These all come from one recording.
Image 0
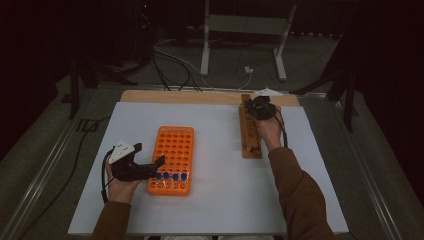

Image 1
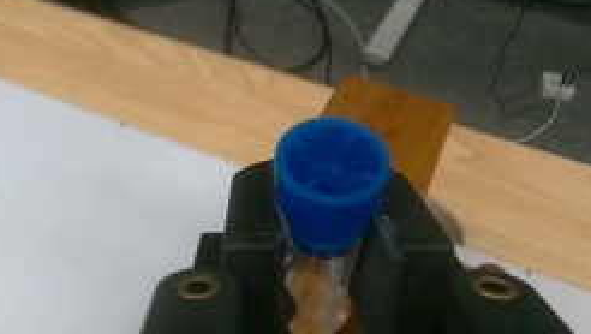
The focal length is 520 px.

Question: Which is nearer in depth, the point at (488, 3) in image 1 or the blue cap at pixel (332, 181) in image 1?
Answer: blue cap at pixel (332, 181) in image 1

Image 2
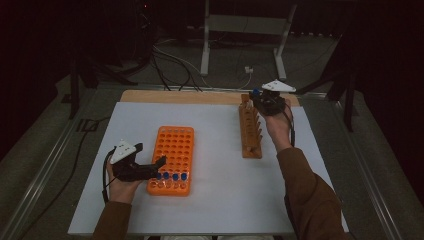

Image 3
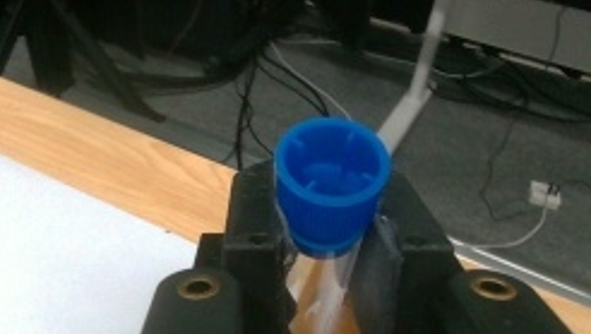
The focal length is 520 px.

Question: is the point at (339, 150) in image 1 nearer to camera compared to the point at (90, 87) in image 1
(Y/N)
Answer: Y

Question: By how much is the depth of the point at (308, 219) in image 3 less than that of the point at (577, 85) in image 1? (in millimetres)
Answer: 1260

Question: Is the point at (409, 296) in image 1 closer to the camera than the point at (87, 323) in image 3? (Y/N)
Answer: Y

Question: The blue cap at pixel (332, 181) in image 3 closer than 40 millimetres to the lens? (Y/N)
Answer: N

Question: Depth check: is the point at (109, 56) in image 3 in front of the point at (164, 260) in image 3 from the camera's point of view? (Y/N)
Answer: N

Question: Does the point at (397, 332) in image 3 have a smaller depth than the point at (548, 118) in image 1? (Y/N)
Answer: Y

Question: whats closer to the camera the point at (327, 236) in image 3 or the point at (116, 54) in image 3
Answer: point at (327, 236) in image 3

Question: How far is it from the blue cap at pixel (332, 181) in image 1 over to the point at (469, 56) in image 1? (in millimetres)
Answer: 1415

